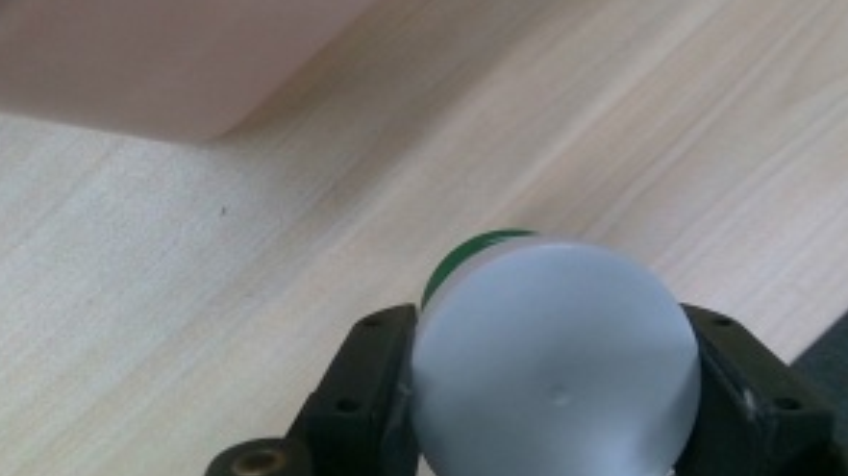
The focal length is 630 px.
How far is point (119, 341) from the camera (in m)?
0.177
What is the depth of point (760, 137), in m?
0.201
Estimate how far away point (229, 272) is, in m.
0.179
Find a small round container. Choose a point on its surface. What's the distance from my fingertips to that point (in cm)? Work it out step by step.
Where the fingertips would meet: at (535, 356), depth ≈ 11.4 cm
Small round container: at (555, 347), depth ≈ 8.4 cm
Forward = object depth - fingertip depth = 8.4 - 11.4 = -3.0 cm
Right of the fingertips ≈ 0.0 cm
Down from the fingertips ≈ -0.3 cm
Straight-line distance = √(forward² + right² + down²) = √((-3.0)² + 0.0² + (-0.3)²) = 3.0 cm
